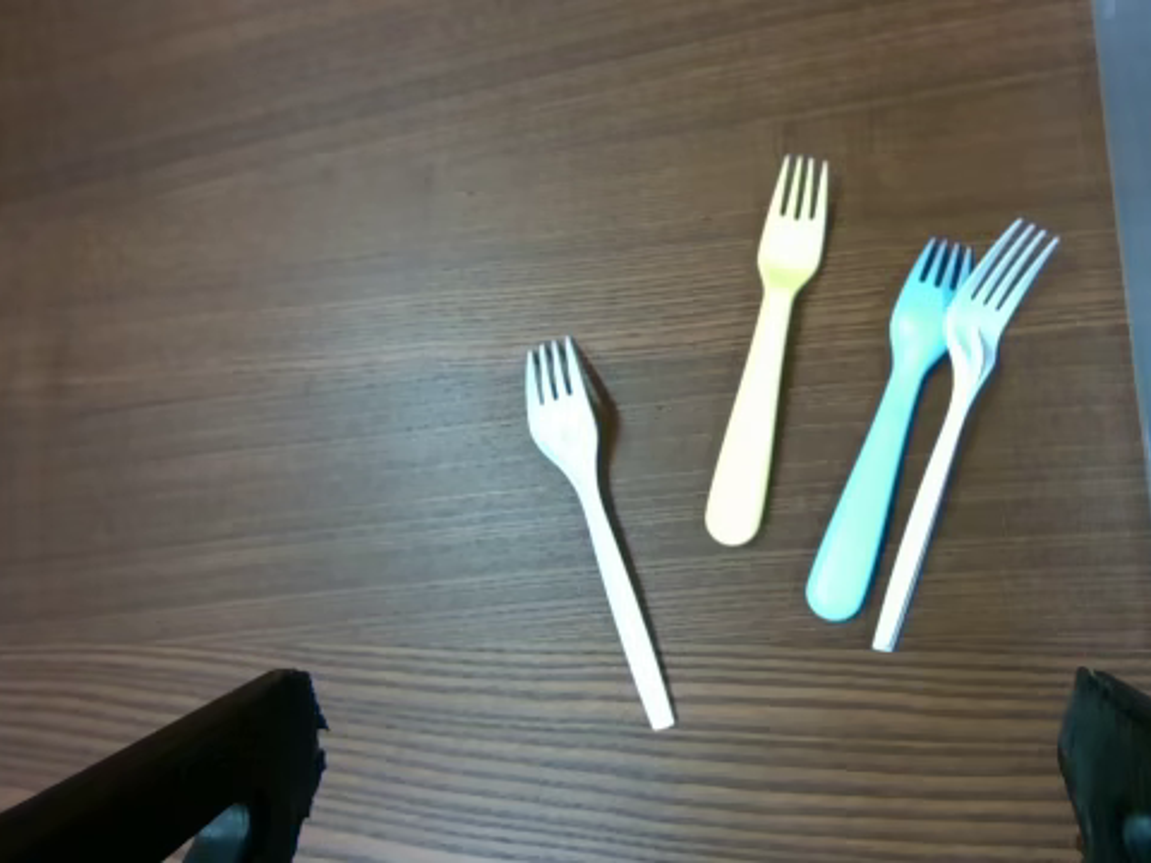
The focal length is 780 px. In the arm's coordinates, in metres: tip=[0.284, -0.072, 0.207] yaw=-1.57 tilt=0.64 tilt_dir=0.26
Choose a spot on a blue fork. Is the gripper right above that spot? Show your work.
Blue fork: pixel (854, 530)
Where the gripper would land: (792, 607)
Error right in the image ≈ 0.024 m
Error up in the image ≈ 0.031 m
Image right, in the arm's axes = (cos(yaw), sin(yaw)) = (cos(-1.57), sin(-1.57)) = (0.001, -1.000)
Image up, in the arm's axes = (-sin(yaw), cos(yaw)) = (1.000, 0.001)
Move = error right * image right + error up * image up = 0.024 * (0.001, -1.000) + 0.031 * (1.000, 0.001) = (0.031, -0.024) m
Target = tip + move = (0.284, -0.072) + (0.031, -0.024) = (0.315, -0.096) m
Distance to move = sqrt(0.031^2 + (-0.024)^2) = 0.039 m
Lined up (within 0.02 m)? 0.039 >= 0.02, so no
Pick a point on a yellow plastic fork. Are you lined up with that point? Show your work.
Yellow plastic fork: pixel (797, 214)
Where the gripper would land: (792, 607)
Error right in the image ≈ 0.004 m
Error up in the image ≈ 0.162 m
Image right, in the arm's axes = (cos(yaw), sin(yaw)) = (cos(-1.57), sin(-1.57)) = (0.001, -1.000)
Image up, in the arm's axes = (-sin(yaw), cos(yaw)) = (1.000, 0.001)
Move = error right * image right + error up * image up = 0.004 * (0.001, -1.000) + 0.162 * (1.000, 0.001) = (0.162, -0.004) m
Target = tip + move = (0.284, -0.072) + (0.162, -0.004) = (0.446, -0.076) m
Distance to move = sqrt(0.162^2 + (-0.004)^2) = 0.162 m
Lined up (within 0.02 m)? 0.162 >= 0.02, so no
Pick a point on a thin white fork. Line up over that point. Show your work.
Thin white fork: pixel (562, 420)
Where the gripper would land: (792, 607)
Error right in the image ≈ -0.093 m
Error up in the image ≈ 0.075 m
Image right, in the arm's axes = (cos(yaw), sin(yaw)) = (cos(-1.57), sin(-1.57)) = (0.001, -1.000)
Image up, in the arm's axes = (-sin(yaw), cos(yaw)) = (1.000, 0.001)
Move = error right * image right + error up * image up = -0.093 * (0.001, -1.000) + 0.075 * (1.000, 0.001) = (0.075, 0.093) m
Target = tip + move = (0.284, -0.072) + (0.075, 0.093) = (0.359, 0.021) m
Distance to move = sqrt(0.075^2 + 0.093^2) = 0.119 m
Lined up to begin with (within 0.02 m)? 0.119 >= 0.02, so no
